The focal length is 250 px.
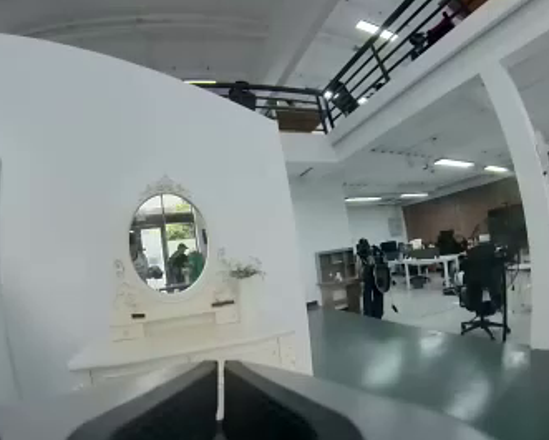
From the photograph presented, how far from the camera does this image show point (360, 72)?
319.1 cm

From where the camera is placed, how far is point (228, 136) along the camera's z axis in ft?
5.00

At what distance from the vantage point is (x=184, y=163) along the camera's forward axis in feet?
4.45

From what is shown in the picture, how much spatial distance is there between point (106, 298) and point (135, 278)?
178 millimetres

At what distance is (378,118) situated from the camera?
114.69 inches

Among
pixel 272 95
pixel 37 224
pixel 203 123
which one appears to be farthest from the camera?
pixel 272 95

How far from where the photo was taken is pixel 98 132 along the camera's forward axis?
114.2 centimetres

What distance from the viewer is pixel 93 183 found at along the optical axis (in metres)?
1.09

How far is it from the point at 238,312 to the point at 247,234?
1.483ft

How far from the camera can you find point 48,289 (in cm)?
88.7

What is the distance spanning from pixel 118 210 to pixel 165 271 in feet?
1.37

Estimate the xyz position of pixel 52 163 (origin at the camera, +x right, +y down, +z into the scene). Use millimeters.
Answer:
(-1145, -323, 985)

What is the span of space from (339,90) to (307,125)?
713mm

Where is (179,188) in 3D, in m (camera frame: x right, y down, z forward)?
(-0.517, -0.181, 1.315)

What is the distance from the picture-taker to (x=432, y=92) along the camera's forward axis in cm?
222.7

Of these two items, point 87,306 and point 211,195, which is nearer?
point 87,306

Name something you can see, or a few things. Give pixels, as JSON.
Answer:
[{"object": "table", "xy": [184, 346]}]

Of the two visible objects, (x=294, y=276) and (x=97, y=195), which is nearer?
(x=97, y=195)
